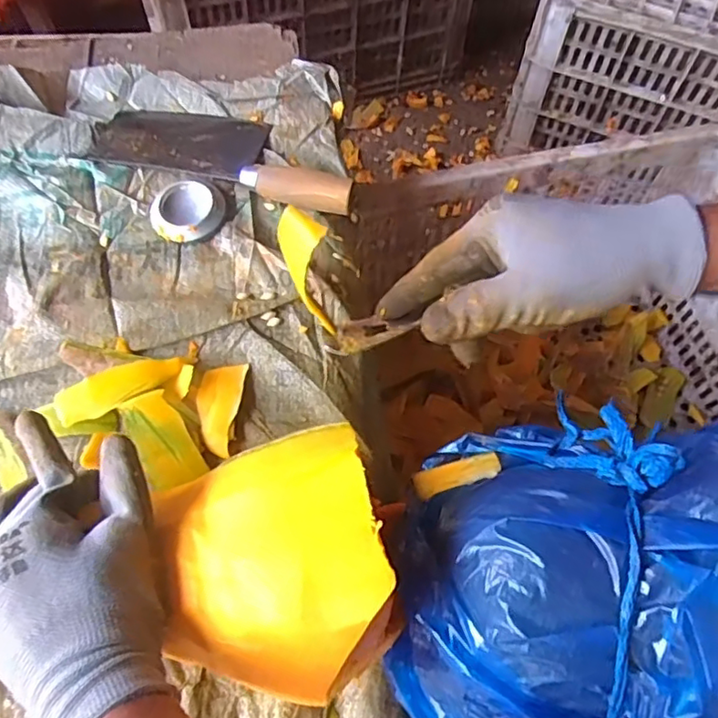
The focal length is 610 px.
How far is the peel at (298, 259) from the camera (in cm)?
32.9
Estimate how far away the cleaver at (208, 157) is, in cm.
55.6
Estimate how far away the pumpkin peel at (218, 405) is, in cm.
46.0
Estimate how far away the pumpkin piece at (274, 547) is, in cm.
30.8
